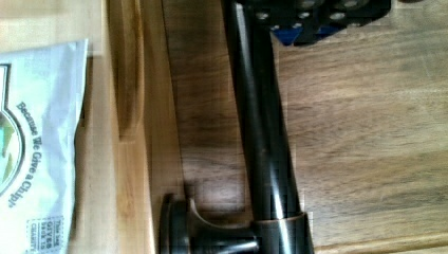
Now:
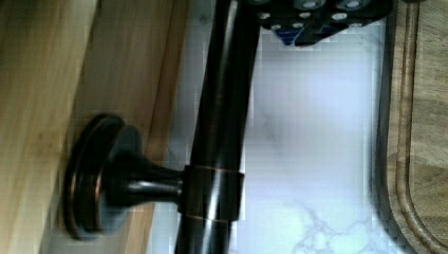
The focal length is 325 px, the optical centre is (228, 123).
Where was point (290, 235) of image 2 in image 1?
out of view
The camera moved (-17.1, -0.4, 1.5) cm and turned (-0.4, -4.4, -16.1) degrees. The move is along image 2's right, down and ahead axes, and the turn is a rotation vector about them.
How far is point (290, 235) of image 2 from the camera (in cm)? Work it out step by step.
Same point in image 1: out of view, so can't triangulate
Depth by eye ≈ 20.6 cm
